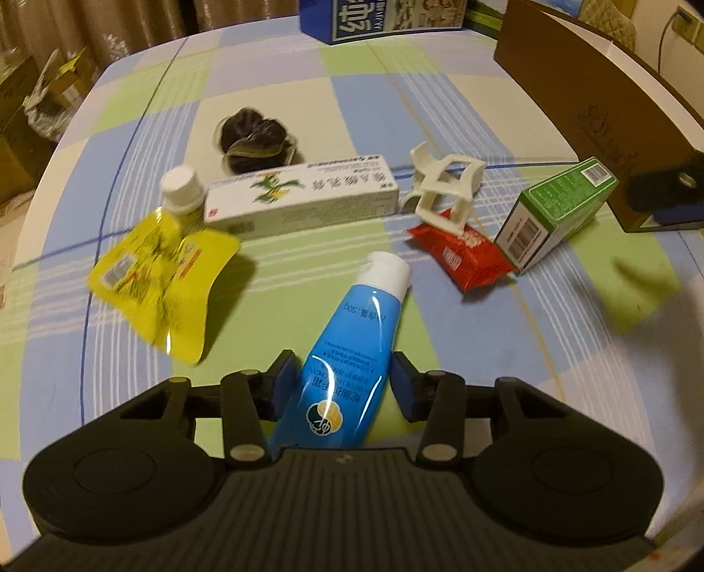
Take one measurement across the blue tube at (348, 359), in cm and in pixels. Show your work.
Real size: about 3.6 cm
Endpoints: (315, 344), (386, 377)
Size in pixels = sqrt((386 - 315)^2 + (377 - 344)^2) = 78 px
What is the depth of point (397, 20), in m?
0.375
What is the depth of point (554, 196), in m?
0.165
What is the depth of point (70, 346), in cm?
16.6
